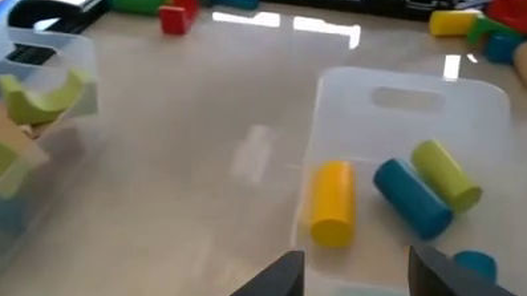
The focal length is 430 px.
[INFO] further back: the blue cylinder at (417, 202) or the yellow block at (451, 21): the yellow block
[INFO] width of the yellow cylinder at (333, 179): 3.0 cm
[INFO] the blue cylinder at (417, 202) width across: 2.7 cm
